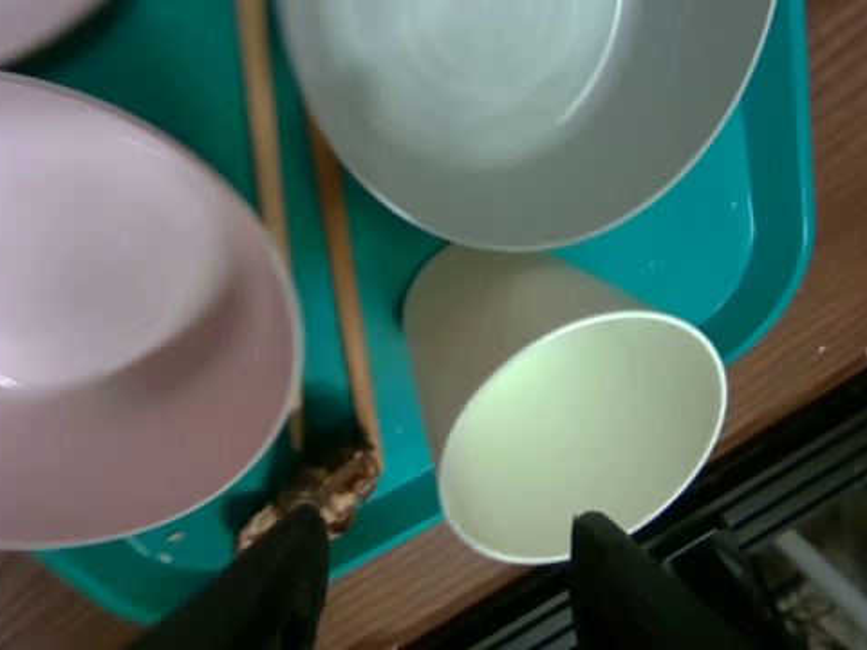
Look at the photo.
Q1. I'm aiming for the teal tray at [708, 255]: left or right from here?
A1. right

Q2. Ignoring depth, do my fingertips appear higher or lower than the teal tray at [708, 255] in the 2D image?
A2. lower

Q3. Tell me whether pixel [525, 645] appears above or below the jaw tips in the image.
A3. below

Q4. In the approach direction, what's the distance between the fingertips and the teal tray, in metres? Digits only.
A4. 0.153

